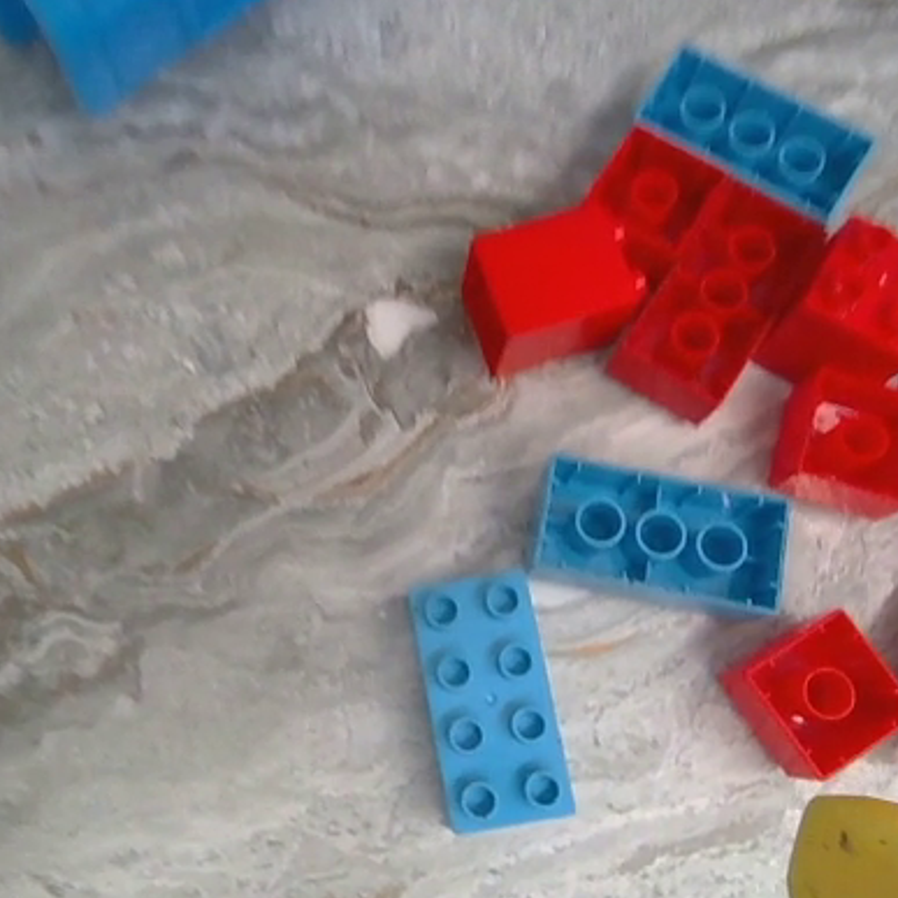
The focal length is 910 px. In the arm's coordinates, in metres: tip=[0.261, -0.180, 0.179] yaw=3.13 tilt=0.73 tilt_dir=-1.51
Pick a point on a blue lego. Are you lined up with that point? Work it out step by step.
Blue lego: at (504, 769)
Spot straight below the gripper: (379, 800)
Offset right in the image ≈ 0.032 m
Offset up in the image ≈ 0.007 m
Image right, in the arm's axes = (cos(yaw), sin(yaw)) = (cos(3.13), sin(3.13)) = (-1.000, 0.012)
Image up, in the arm's axes = (-sin(yaw), cos(yaw)) = (-0.012, -1.000)
Move = offset right × image right + offset up × image up = 0.032 × (-1.000, 0.012) + 0.007 × (-0.012, -1.000) = (-0.032, -0.007) m
Target = tip + move = (0.261, -0.180) + (-0.032, -0.007) = (0.229, -0.187) m
Length of the move = √((-0.032)² + (-0.007)²) = 0.033 m
Lined up (within 0.02 m)? 0.033 ≥ 0.02, so no
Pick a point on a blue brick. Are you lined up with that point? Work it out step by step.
Blue brick: at (643, 537)
Spot straight below the gripper: (379, 800)
Offset right in the image ≈ 0.073 m
Offset up in the image ≈ 0.068 m
Image right, in the arm's axes = (cos(yaw), sin(yaw)) = (cos(3.13), sin(3.13)) = (-1.000, 0.012)
Image up, in the arm's axes = (-sin(yaw), cos(yaw)) = (-0.012, -1.000)
Move = offset right × image right + offset up × image up = 0.073 × (-1.000, 0.012) + 0.068 × (-0.012, -1.000) = (-0.074, -0.067) m
Target = tip + move = (0.261, -0.180) + (-0.074, -0.067) = (0.187, -0.247) m
Length of the move = √((-0.074)² + (-0.067)²) = 0.100 m
Lined up (within 0.02 m)? 0.100 ≥ 0.02, so no
